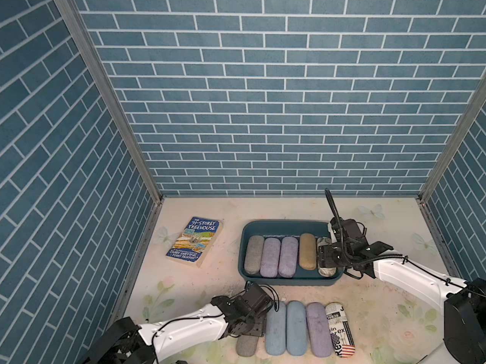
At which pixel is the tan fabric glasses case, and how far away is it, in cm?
(307, 241), 105.3 cm
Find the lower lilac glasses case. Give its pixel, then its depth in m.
(322, 343), 0.811 m
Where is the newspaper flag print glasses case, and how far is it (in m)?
(341, 336), 0.826 m
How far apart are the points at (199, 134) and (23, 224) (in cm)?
59.9
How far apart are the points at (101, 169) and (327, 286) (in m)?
0.833
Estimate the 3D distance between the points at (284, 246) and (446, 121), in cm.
73.1
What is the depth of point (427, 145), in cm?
107.5
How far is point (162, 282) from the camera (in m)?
0.971
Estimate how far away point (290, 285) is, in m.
0.957
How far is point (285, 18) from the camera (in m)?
0.755
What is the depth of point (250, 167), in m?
1.153
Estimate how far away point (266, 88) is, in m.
0.902
